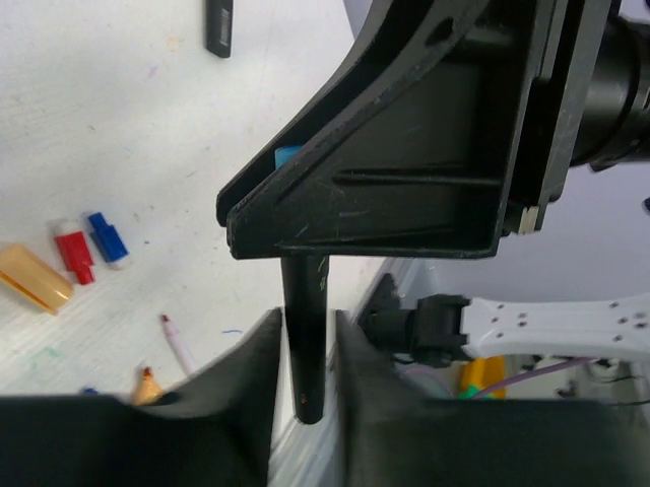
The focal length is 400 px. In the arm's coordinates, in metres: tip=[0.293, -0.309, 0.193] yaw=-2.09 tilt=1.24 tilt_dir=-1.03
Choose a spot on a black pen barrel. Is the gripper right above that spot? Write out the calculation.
Black pen barrel: pixel (303, 294)
Where the gripper would land: (76, 304)
Offset right in the picture ~ -0.021 m, after correcting for the viewing angle (in raw pixels, the point is right of the landing spot)
Offset up in the picture ~ 0.006 m
Picture right, in the arm's axes = (cos(yaw), sin(yaw)) = (cos(-2.09), sin(-2.09)) = (-0.496, -0.868)
Picture up, in the arm's axes = (-sin(yaw), cos(yaw)) = (0.868, -0.496)
Move = offset right * picture right + offset up * picture up = -0.021 * (-0.496, -0.868) + 0.006 * (0.868, -0.496) = (0.016, 0.015) m
Goal = tip + move = (0.293, -0.309) + (0.016, 0.015) = (0.309, -0.294) m
Length of the move = sqrt(0.016**2 + 0.015**2) = 0.022 m
Lined up (within 0.02 m)? 0.022 >= 0.02, so no
